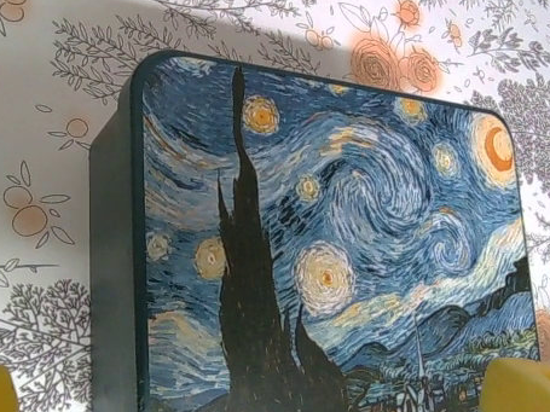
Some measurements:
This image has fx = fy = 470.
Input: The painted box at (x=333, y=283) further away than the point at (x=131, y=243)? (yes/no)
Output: yes
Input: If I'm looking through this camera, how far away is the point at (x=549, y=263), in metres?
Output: 0.356
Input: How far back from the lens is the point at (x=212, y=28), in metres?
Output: 0.230
